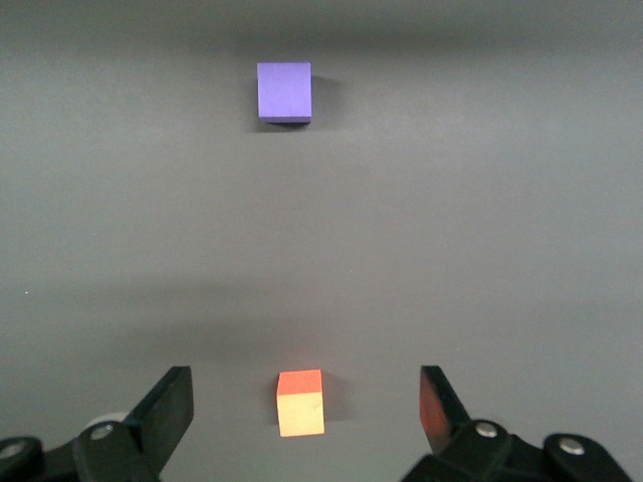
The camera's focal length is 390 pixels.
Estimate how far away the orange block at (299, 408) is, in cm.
51.4
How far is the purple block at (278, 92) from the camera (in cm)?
45.8
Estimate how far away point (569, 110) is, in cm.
52.2
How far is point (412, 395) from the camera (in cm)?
58.7
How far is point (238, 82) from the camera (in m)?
0.501
